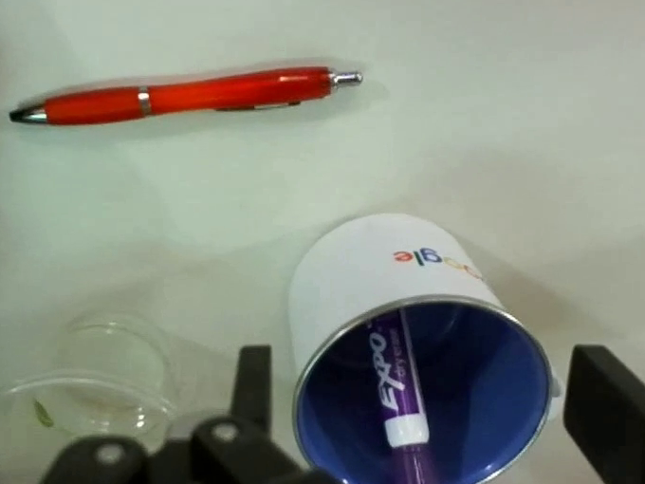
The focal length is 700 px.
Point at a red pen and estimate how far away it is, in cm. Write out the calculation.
Location: (191, 97)
Edges: (10, 116), (360, 79)
Apparent size = √((360 − 10)² + (116 − 79)²) = 352 px
True size ≈ 13.7 cm
Distance = focal length × true size ÷ apparent size = 700 × 13.7 ÷ 352 = 27.2 cm
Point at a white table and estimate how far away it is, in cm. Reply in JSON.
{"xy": [579, 74], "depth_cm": 28.6}
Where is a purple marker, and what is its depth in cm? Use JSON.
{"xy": [404, 379], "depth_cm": 28.9}
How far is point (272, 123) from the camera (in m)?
0.286
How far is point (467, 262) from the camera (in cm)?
28.9
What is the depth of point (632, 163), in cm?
30.7
